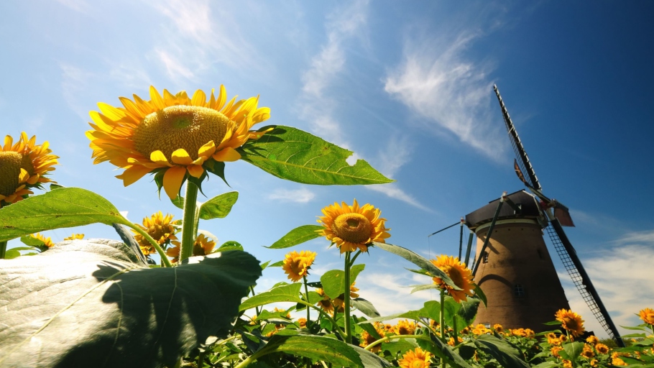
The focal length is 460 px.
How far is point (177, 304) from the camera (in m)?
0.371
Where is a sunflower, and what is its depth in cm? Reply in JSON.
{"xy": [173, 134], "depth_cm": 58.6}
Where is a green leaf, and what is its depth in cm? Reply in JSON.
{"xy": [48, 215], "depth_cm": 50.3}
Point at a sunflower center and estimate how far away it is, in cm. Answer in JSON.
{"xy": [180, 130], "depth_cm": 59.2}
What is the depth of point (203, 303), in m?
0.376
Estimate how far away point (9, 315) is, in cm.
34.7
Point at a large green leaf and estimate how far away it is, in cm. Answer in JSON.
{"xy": [307, 159], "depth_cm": 57.1}
